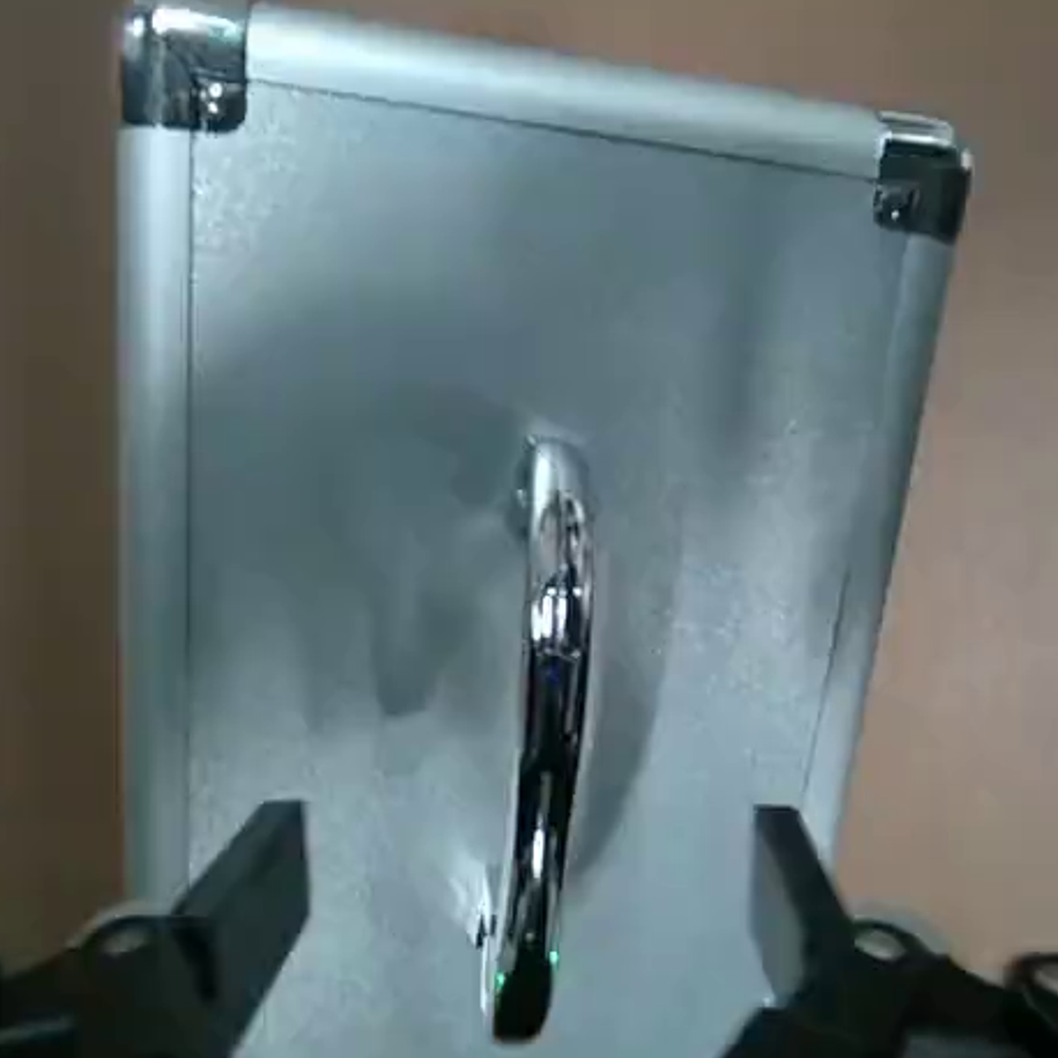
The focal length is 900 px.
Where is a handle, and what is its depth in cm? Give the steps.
Location: (555, 479)
Edge pixels: (520, 1039), (563, 445)
Size in the image = √((563 - 520)² + (1039 - 445)²) = 596 px
True size ≈ 10.1 cm
Distance from the camera = focal length · true size / size in the image = 900 · 10.1 / 596 = 15.3 cm
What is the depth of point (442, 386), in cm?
16.3
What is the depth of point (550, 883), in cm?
14.4
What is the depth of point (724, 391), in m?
0.172
